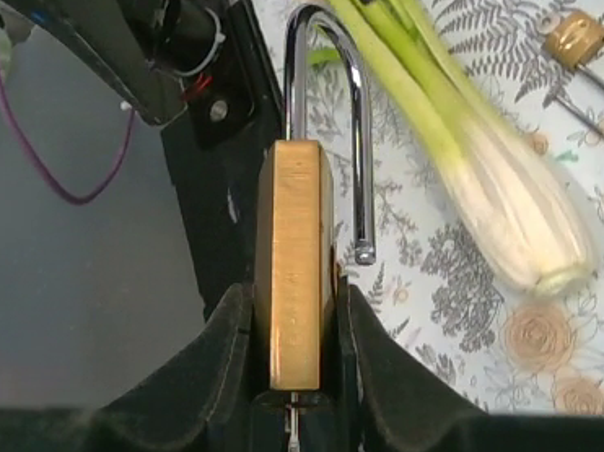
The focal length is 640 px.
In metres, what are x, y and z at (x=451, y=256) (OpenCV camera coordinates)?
(0.096, 0.019, 0.409)

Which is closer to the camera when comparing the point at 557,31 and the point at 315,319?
the point at 315,319

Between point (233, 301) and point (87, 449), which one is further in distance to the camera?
point (233, 301)

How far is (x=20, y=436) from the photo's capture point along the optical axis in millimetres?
34

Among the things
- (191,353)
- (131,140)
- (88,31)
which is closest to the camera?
(191,353)

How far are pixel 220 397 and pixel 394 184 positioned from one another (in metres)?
0.373

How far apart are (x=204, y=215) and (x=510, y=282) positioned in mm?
291

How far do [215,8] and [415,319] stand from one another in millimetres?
350

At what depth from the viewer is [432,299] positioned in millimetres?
411

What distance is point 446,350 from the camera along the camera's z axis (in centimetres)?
39.8

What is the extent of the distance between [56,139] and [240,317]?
0.674 meters

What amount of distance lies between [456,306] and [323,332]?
29.9 centimetres

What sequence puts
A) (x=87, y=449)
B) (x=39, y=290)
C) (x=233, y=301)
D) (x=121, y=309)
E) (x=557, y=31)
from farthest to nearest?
(x=39, y=290), (x=121, y=309), (x=557, y=31), (x=233, y=301), (x=87, y=449)

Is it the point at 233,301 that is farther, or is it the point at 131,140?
the point at 131,140

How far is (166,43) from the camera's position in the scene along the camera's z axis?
0.535 m

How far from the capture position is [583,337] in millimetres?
353

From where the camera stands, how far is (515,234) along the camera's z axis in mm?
341

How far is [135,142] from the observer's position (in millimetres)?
633

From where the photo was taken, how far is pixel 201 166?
0.569 metres

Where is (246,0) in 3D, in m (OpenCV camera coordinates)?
(-0.050, -0.204, 0.574)

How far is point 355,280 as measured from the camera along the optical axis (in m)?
0.447

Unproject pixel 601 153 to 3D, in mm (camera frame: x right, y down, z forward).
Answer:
(173, -42, 367)

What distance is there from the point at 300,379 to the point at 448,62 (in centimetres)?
35.1
